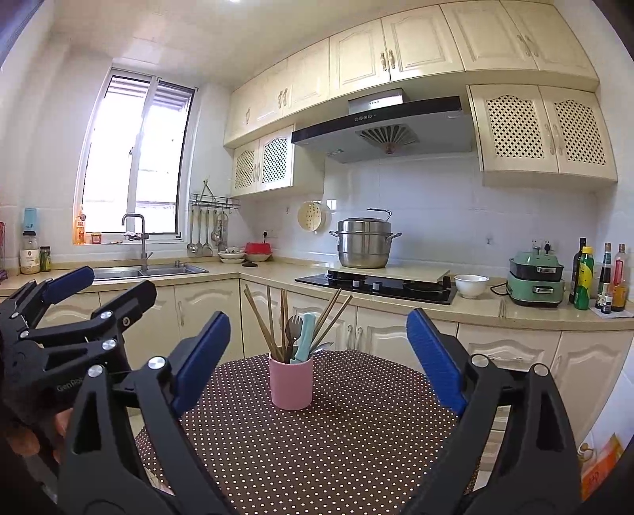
distance camera point (413, 201)
In feet, please. No need to be exact. -> 4 feet.
When you look at this picture and think about how far things are from the camera, which would you say is nearer, point (171, 376) or point (213, 158)? -> Point (171, 376).
what is distance of point (218, 240) to the camera
In feet, please. No need to be exact. -> 6 feet.
What distance separates point (235, 179) from the camera (feet)? No need to be exact. -> 6 feet.
Judging from the image, how far is point (213, 158) from point (329, 294) (feet)? No need to be exact. -> 5 feet.
Give me the range from the camera to point (202, 241). In feet, please. No need to be exact. -> 6 feet.
For this image, determine the depth of point (329, 294). In feet, please. No need to be exact. -> 3 feet.
